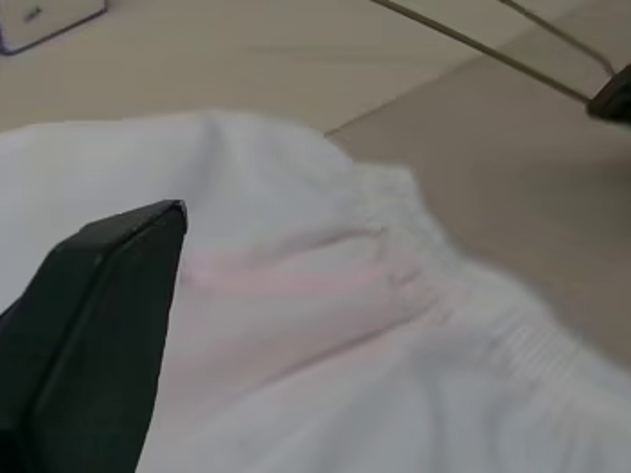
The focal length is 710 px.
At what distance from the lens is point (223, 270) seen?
11.14 inches

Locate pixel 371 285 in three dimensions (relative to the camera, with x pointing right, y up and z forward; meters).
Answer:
(0.023, -0.019, 0.287)

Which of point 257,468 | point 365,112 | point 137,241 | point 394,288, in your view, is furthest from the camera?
point 365,112

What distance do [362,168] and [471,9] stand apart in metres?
0.27

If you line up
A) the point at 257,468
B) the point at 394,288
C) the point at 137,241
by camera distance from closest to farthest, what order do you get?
the point at 137,241 → the point at 257,468 → the point at 394,288

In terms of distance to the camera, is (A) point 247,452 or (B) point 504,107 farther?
(B) point 504,107

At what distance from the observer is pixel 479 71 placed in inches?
18.00

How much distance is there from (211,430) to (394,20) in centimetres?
36.7

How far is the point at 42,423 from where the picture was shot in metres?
0.06

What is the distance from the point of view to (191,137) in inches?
12.86

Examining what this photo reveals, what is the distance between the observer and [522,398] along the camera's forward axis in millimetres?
247

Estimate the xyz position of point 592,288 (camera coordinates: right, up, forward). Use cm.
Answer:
(12.0, -2.3, 30.4)

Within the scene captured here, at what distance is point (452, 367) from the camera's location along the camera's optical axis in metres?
0.26

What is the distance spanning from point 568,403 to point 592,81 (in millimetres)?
285

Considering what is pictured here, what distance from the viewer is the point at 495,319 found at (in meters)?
0.27

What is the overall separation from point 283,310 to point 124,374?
0.621 ft

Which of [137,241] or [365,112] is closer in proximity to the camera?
[137,241]

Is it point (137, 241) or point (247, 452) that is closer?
point (137, 241)

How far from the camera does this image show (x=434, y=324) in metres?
0.27

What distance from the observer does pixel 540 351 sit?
26.2cm

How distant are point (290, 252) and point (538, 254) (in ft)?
0.37

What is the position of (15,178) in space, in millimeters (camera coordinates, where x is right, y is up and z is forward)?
(-128, 25, 309)

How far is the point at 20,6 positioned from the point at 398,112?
23.0cm
